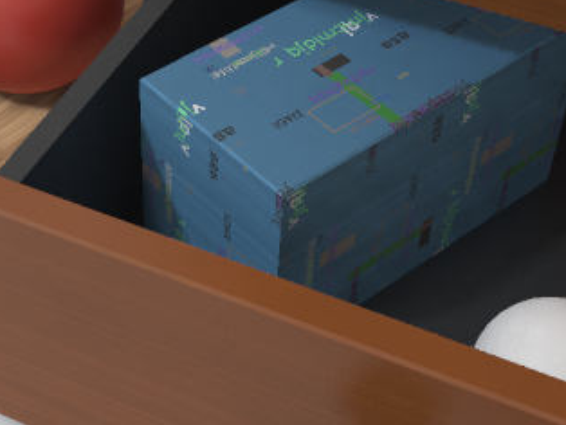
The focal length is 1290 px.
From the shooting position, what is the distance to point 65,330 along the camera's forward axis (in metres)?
0.342

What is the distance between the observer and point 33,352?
1.167ft

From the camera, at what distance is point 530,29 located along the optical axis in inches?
16.09

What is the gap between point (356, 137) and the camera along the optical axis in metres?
0.369

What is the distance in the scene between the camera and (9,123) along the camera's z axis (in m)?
0.496

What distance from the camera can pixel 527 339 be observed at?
0.360 m

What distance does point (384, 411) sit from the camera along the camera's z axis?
0.308 meters
